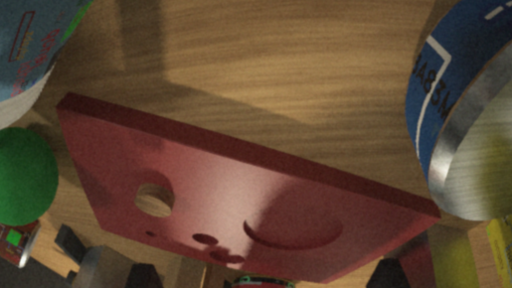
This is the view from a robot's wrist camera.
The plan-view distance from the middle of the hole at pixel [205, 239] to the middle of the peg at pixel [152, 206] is 51 mm.
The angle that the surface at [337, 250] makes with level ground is 0 degrees.
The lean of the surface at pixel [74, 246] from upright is 0 degrees.
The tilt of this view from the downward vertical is 45 degrees.
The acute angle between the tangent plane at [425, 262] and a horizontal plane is 90 degrees.
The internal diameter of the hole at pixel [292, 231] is 55 mm.
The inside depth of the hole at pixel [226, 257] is 5 mm.
